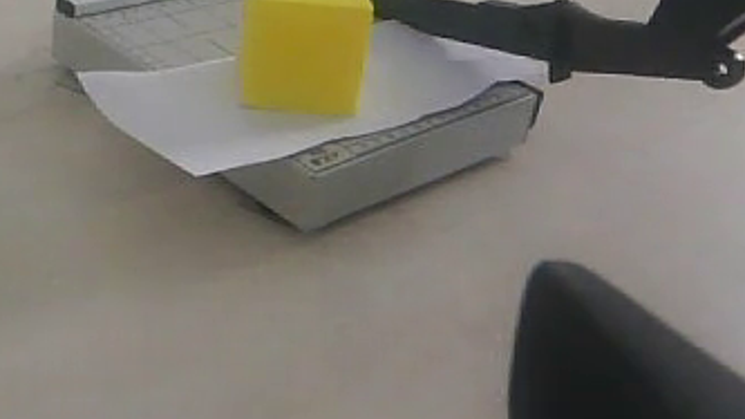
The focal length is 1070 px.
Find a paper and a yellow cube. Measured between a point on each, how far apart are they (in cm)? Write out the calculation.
Paper: pixel (186, 115), depth ≈ 53.6 cm
Yellow cube: pixel (305, 10), depth ≈ 53.0 cm
Offset in the image plane ≈ 7.8 cm
Depth offset = 53.6 - 53.0 = 0.6 cm
Straight-line distance = √(offset in the image plane² + depth offset²) = √(7.8² + 0.6²) = 7.8 cm
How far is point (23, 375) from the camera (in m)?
0.414
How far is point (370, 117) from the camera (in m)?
0.559
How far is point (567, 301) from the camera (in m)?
0.107
